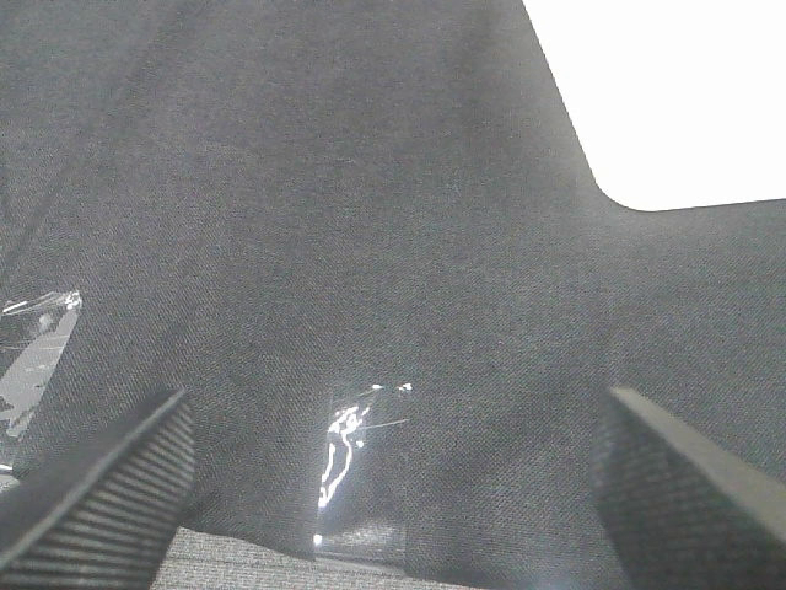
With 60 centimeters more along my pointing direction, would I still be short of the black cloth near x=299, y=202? nope
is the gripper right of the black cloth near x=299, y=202 yep
